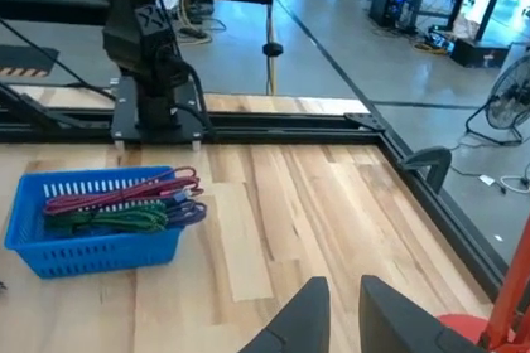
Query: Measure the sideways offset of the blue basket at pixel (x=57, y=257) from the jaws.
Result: Close to 24.3 cm to the left.
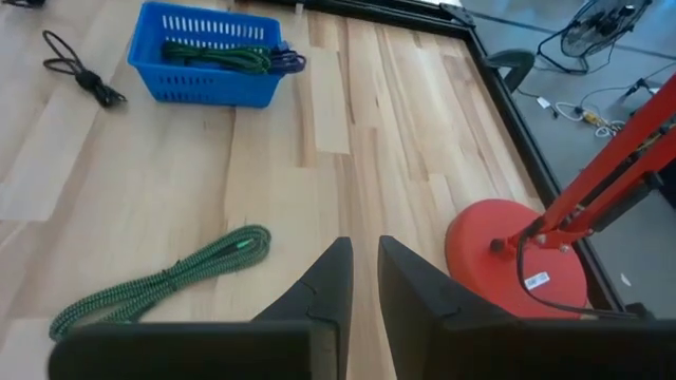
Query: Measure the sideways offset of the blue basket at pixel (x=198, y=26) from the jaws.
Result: Close to 17.8 cm to the left.
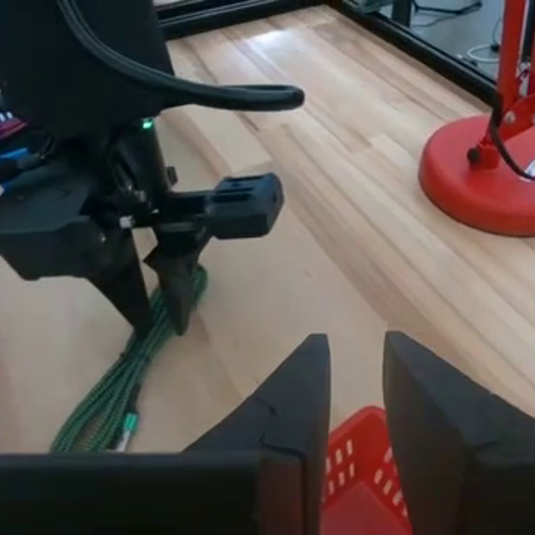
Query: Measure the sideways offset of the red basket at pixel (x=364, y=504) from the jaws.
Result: Close to 1.6 cm to the right.
